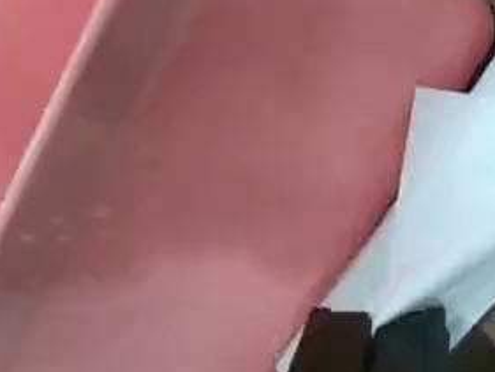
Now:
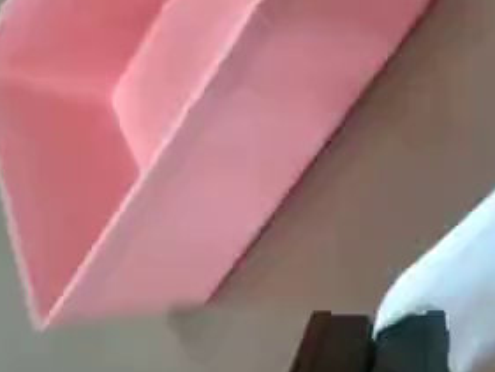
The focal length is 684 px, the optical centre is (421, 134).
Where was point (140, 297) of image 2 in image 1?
out of view
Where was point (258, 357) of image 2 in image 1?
out of view
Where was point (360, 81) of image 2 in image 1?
[293, 324]
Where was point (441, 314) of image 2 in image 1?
on the gripper
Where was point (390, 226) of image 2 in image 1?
out of view
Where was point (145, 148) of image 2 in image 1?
out of view
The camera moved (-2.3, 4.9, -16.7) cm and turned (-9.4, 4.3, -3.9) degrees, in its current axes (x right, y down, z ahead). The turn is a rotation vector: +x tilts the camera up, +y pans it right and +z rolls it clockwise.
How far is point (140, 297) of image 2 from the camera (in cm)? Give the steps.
In image 1: out of view, so can't triangulate
Depth by eye ≈ 39.0 cm
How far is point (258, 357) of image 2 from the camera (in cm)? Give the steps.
In image 1: out of view, so can't triangulate
Depth by eye ≈ 40.3 cm
